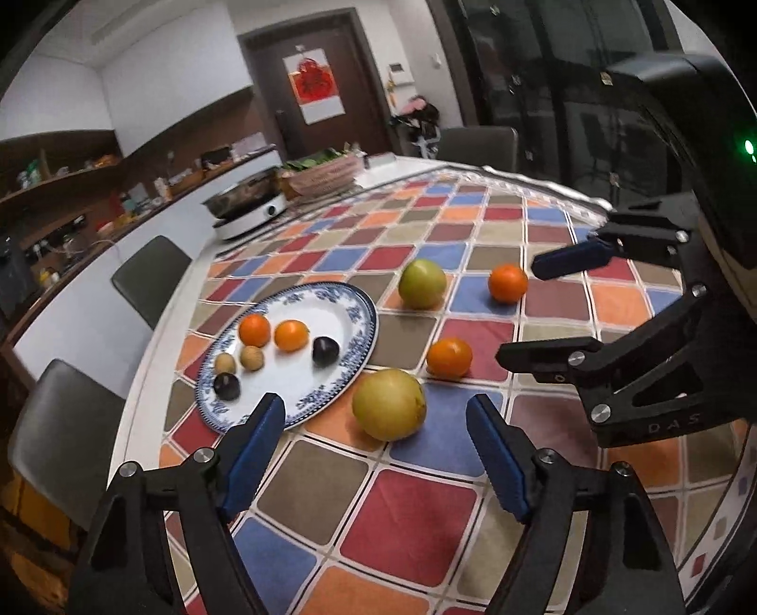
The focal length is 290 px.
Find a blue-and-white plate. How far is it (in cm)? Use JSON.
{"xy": [337, 310], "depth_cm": 32.2}
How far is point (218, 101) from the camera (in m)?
1.284
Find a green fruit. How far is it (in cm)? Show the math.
Pixel: (421, 289)
Opposite edges: (415, 308), (430, 261)
Apparent span = √((430 - 415)² + (308 - 261)²) = 49 px
True span ≈ 4.8 cm
Distance from the camera = focal length × true span / apparent span = 290 × 4.8 / 49 = 28.4 cm
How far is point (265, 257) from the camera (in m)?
0.548
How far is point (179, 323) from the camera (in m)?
0.451
